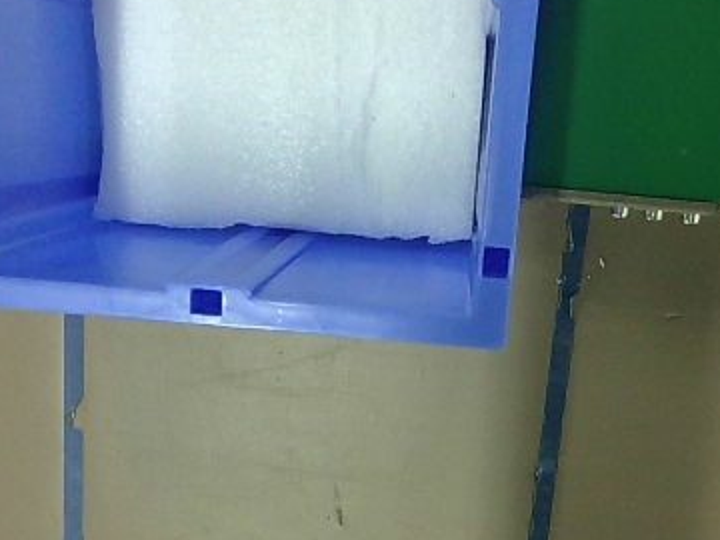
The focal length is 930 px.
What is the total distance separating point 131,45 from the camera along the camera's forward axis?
409mm

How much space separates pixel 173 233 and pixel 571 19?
19.2 cm

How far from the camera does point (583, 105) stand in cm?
35.3

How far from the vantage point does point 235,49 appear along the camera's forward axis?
0.404m

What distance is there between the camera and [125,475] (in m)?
0.481

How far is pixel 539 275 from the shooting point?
0.439m

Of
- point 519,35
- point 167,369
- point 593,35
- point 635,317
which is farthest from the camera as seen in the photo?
point 167,369

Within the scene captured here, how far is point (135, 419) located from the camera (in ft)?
1.558

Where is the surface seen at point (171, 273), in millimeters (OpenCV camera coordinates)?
(-67, 1, 340)

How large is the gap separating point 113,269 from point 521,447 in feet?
0.721

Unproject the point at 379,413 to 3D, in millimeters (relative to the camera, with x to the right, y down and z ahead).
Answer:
(9, 71, 459)

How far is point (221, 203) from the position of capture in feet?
1.366

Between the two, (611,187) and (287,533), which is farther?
(287,533)

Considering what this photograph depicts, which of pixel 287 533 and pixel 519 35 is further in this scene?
pixel 287 533

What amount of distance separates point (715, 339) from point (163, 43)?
28.5 centimetres

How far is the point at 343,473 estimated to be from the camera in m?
0.467

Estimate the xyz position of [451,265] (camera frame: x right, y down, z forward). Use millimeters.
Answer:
(38, -2, 386)

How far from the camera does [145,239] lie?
407mm

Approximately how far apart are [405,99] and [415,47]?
0.85 inches

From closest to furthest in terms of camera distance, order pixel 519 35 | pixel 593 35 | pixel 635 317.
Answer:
pixel 519 35
pixel 593 35
pixel 635 317

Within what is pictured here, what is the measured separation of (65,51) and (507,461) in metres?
0.274

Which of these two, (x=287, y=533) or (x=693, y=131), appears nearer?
(x=693, y=131)

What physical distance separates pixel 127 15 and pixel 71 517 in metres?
0.255
